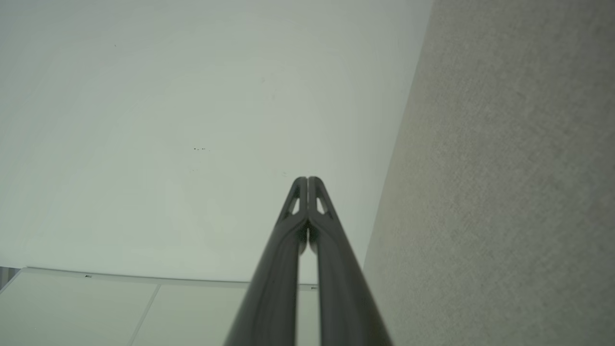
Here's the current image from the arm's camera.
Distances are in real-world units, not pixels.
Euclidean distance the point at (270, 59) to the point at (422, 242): 485 millimetres.
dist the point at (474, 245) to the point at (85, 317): 1105 millimetres.
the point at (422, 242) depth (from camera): 291 millimetres.
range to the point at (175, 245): 858 millimetres.
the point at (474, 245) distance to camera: 196 millimetres.
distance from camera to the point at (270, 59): 543 millimetres.
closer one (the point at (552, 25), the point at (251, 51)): The point at (552, 25).
